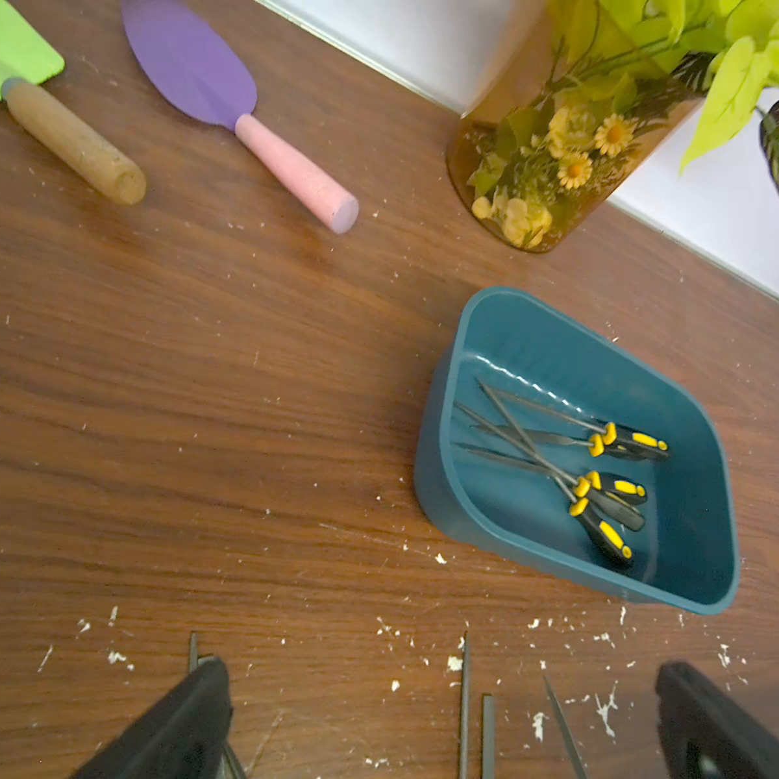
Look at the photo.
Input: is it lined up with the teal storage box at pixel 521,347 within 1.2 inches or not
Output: No
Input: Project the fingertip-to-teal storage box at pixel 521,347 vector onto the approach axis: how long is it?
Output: 10.2 inches
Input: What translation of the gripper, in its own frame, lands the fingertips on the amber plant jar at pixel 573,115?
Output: Right: 4.0 inches / up: 5.2 inches / forward: 12.7 inches
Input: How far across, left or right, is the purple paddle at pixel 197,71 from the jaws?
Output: Left: 6.7 inches
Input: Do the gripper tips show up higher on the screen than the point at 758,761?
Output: Yes
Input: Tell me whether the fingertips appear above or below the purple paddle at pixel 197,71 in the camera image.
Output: Below
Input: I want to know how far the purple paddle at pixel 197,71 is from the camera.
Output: 12.2 inches
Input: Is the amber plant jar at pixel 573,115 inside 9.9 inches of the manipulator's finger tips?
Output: No
